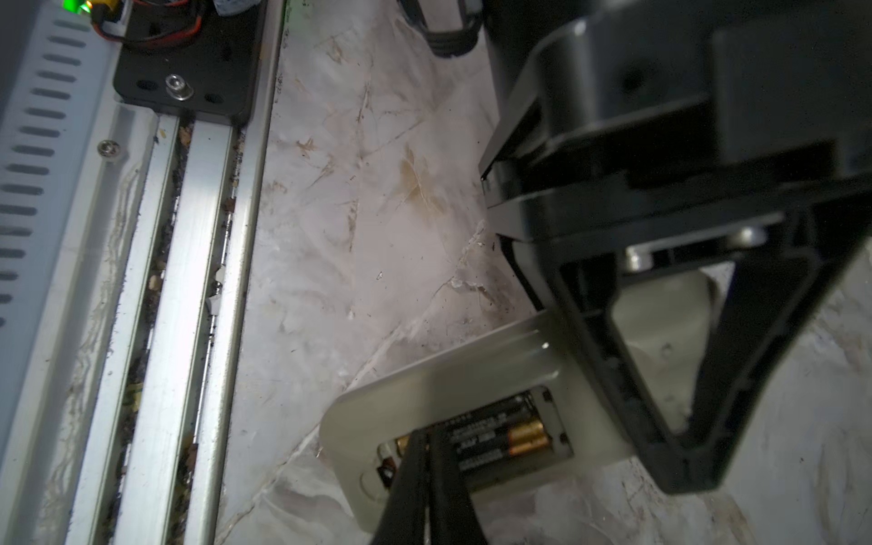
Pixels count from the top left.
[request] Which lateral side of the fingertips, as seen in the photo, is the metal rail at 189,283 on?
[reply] Left.
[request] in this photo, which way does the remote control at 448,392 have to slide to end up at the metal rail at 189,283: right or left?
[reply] Left.
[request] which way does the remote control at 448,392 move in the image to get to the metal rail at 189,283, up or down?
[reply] Up.
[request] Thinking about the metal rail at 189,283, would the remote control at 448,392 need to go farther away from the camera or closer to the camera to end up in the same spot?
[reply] Farther.
